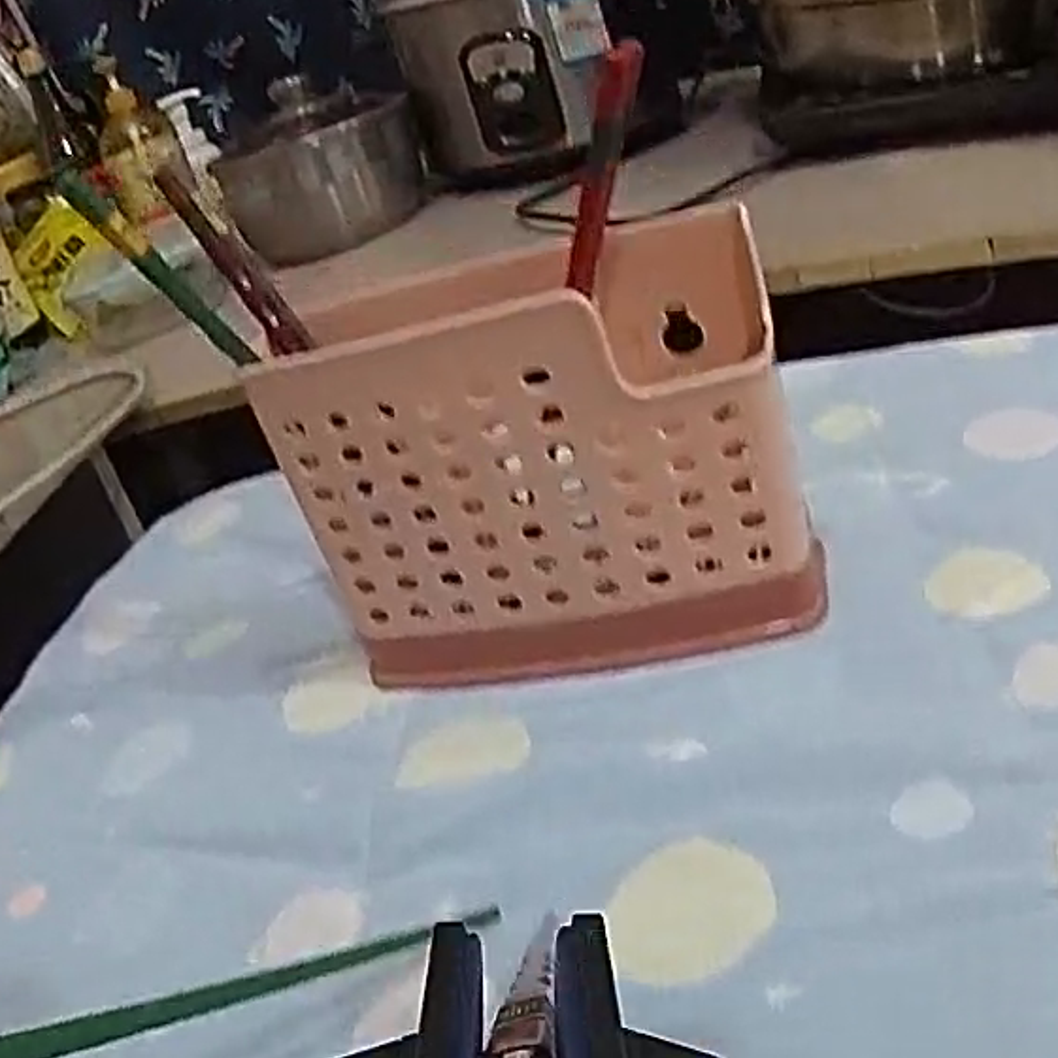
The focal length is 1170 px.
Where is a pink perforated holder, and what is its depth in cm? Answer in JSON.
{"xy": [530, 474], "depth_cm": 39.9}
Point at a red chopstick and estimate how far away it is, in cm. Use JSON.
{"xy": [613, 99], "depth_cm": 31.4}
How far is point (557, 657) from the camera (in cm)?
44.5
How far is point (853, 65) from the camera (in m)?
0.759
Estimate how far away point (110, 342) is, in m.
0.918
